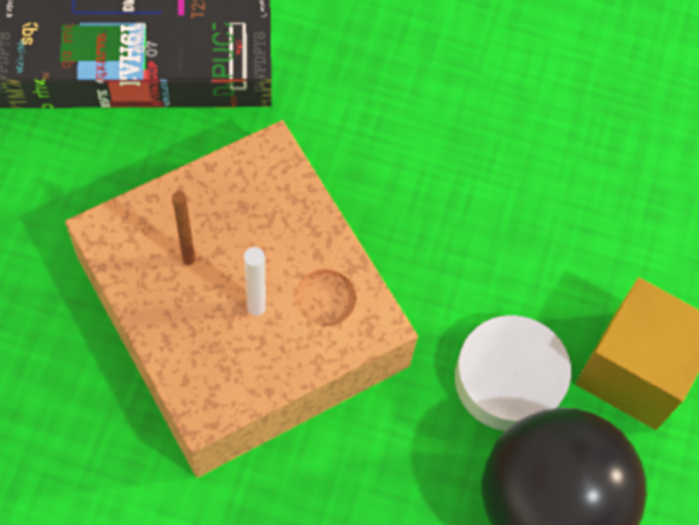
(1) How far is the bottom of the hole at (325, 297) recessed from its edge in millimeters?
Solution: 5 millimeters
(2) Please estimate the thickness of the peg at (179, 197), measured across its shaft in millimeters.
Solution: 6 millimeters
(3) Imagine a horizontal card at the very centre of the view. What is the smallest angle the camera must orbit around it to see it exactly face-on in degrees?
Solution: 25 degrees
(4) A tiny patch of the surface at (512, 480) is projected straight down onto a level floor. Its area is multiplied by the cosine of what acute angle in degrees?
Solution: 49 degrees
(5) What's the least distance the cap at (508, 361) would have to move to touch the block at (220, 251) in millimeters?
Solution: 20 millimeters
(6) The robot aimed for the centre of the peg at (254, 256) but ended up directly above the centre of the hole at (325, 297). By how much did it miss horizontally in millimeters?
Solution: 29 millimeters
